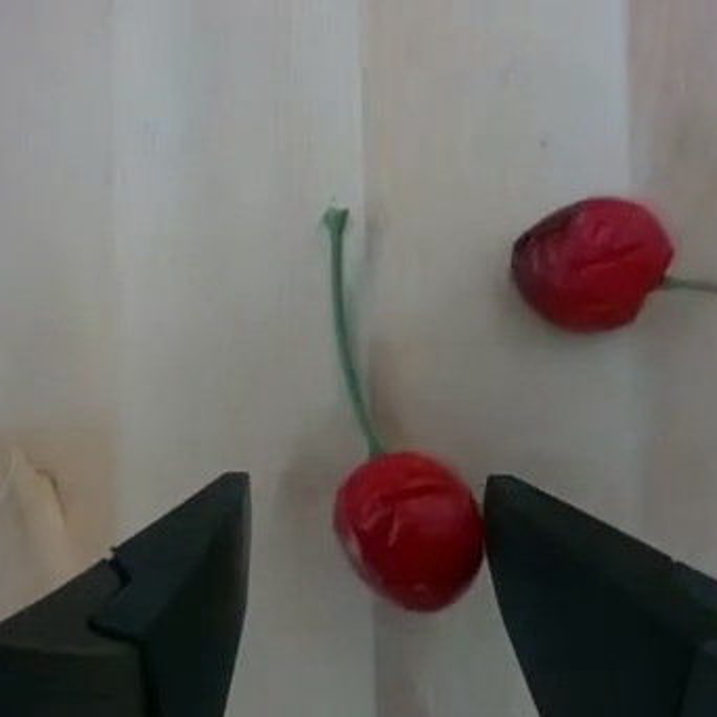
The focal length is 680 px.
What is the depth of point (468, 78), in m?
0.116
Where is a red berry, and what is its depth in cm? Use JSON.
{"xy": [407, 510], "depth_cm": 9.8}
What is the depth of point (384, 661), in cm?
11.8
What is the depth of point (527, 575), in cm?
8.9
